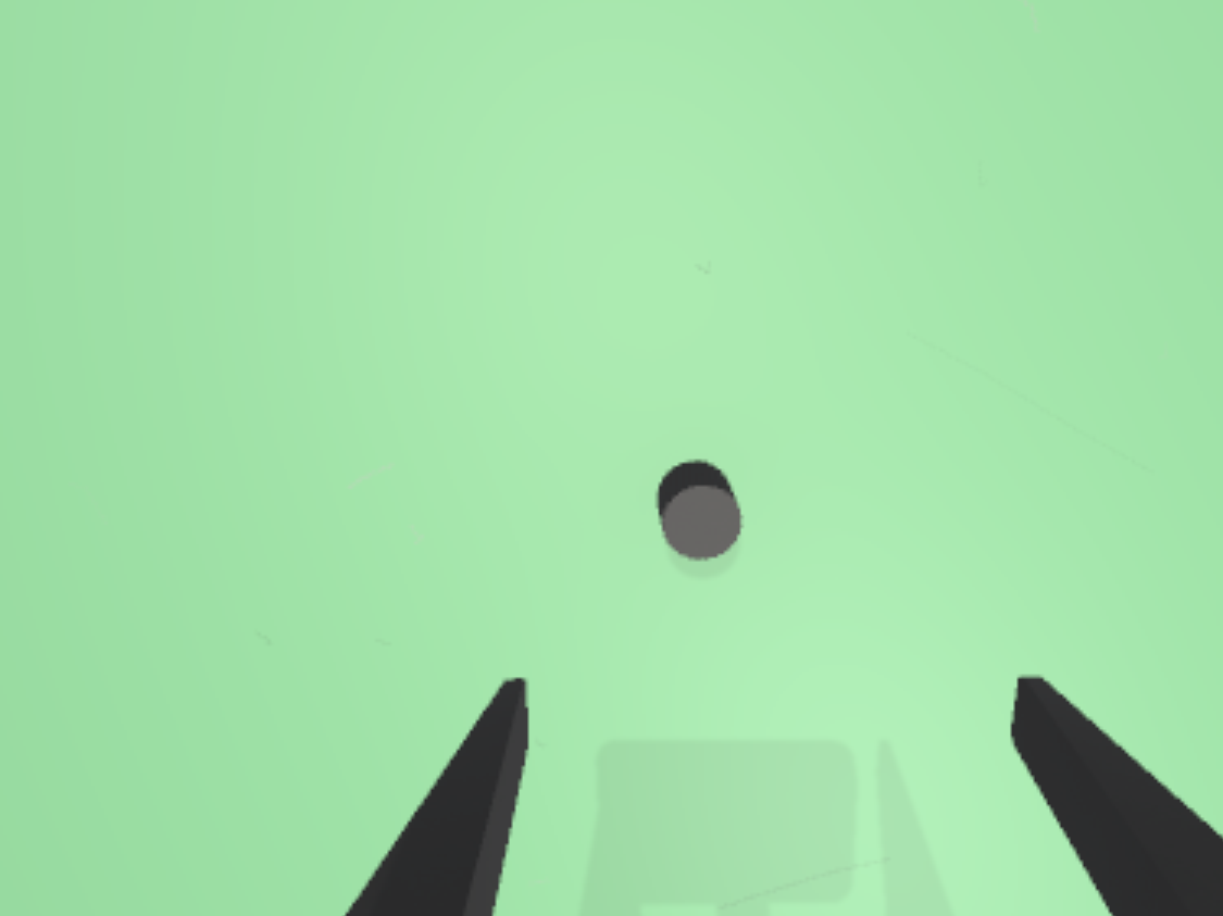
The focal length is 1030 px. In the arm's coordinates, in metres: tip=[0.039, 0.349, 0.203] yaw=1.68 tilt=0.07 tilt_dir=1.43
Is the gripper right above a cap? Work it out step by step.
Cap: at (699, 510)
Where the gripper would land: (689, 451)
Error right in the image: about 0.001 m
Error up in the image: about -0.009 m
Image right, in the arm's axes = (cos(yaw), sin(yaw)) = (cos(1.68), sin(1.68)) = (-0.109, 0.994)
Image up, in the arm's axes = (-sin(yaw), cos(yaw)) = (-0.994, -0.109)
Move = error right * image right + error up * image up = 0.001 * (-0.109, 0.994) + (-0.009) * (-0.994, -0.109) = (0.009, 0.002) m
Target = tip + move = (0.039, 0.349) + (0.009, 0.002) = (0.048, 0.351) m
Length of the move = sqrt(0.009^2 + 0.002^2) = 0.009 m
Lined up (within 0.02 m)? 0.009 < 0.02, so yes
